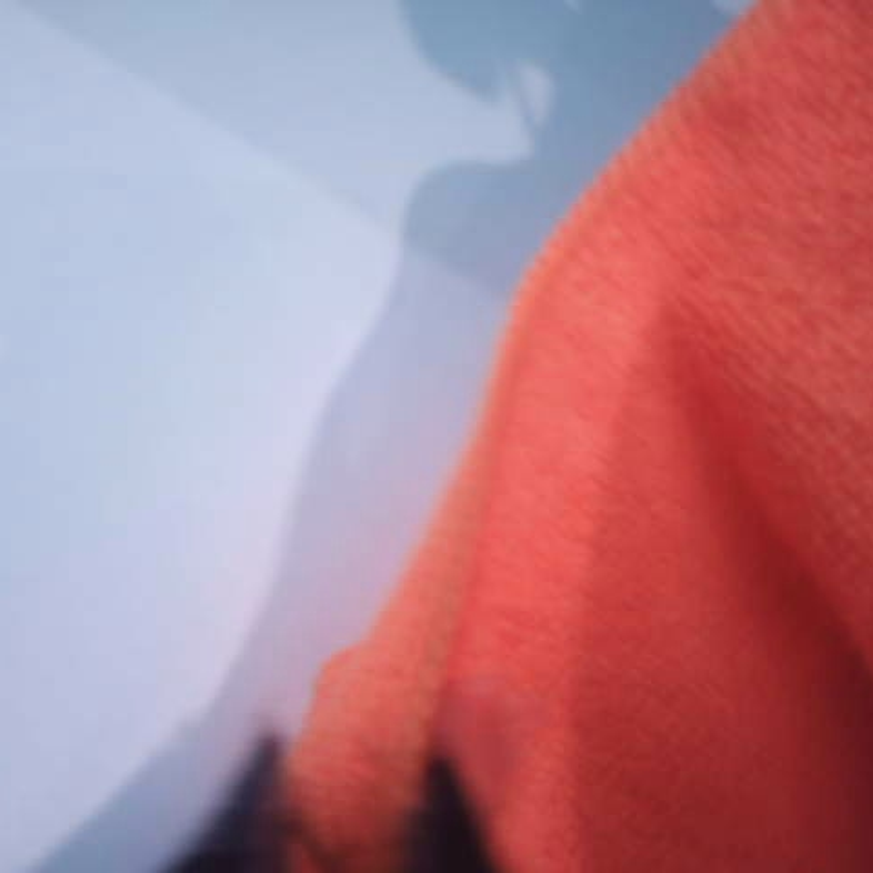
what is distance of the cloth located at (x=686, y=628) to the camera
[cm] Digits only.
13.0
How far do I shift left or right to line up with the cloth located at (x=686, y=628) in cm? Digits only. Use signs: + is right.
4.8
